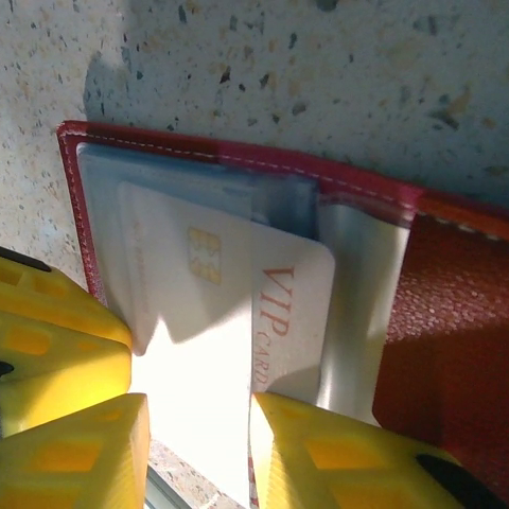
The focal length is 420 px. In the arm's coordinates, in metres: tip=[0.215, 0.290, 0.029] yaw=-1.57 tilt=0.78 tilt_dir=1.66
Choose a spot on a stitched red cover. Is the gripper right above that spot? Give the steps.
Stitched red cover: pixel (454, 379)
Spot straight below the gripper: (231, 386)
Error right in the picture ≈ 0.040 m
Error up in the picture ≈ 0.029 m
Picture right, in the arm's axes = (cos(yaw), sin(yaw)) = (cos(-1.57), sin(-1.57)) = (0.001, -1.000)
Picture up, in the arm's axes = (-sin(yaw), cos(yaw)) = (1.000, 0.001)
Move = error right × picture right + error up × picture up = 0.040 × (0.001, -1.000) + 0.029 × (1.000, 0.001) = (0.029, -0.040) m
New position = tip + move = (0.215, 0.290) + (0.029, -0.040) = (0.244, 0.250) m
Distance to move = √(0.029² + (-0.040)²) = 0.049 m
Lined up (within 0.02 m)? 0.049 ≥ 0.02, so no
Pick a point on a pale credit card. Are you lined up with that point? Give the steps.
Pale credit card: pixel (230, 292)
Spot straight below the gripper: (231, 386)
Error right in the picture ≈ -0.001 m
Error up in the picture ≈ 0.027 m
Picture right, in the arm's axes = (cos(yaw), sin(yaw)) = (cos(-1.57), sin(-1.57)) = (0.001, -1.000)
Picture up, in the arm's axes = (-sin(yaw), cos(yaw)) = (1.000, 0.001)
Move = error right × picture right + error up × picture up = -0.001 × (0.001, -1.000) + 0.027 × (1.000, 0.001) = (0.027, 0.001) m
New position = tip + move = (0.215, 0.290) + (0.027, 0.001) = (0.242, 0.291) m
Distance to move = √(0.027² + 0.001²) = 0.027 m
Lined up (within 0.02 m)? 0.027 ≥ 0.02, so no
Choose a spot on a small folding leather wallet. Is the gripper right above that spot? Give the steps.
Small folding leather wallet: pixel (348, 291)
Spot straight below the gripper: (231, 386)
Error right in the picture ≈ 0.021 m
Error up in the picture ≈ 0.036 m
Picture right, in the arm's axes = (cos(yaw), sin(yaw)) = (cos(-1.57), sin(-1.57)) = (0.001, -1.000)
Picture up, in the arm's axes = (-sin(yaw), cos(yaw)) = (1.000, 0.001)
Move = error right × picture right + error up × picture up = 0.021 × (0.001, -1.000) + 0.036 × (1.000, 0.001) = (0.036, -0.021) m
New position = tip + move = (0.215, 0.290) + (0.036, -0.021) = (0.251, 0.269) m
Distance to move = √(0.036² + (-0.021)²) = 0.042 m
Lined up (within 0.02 m)? 0.042 ≥ 0.02, so no
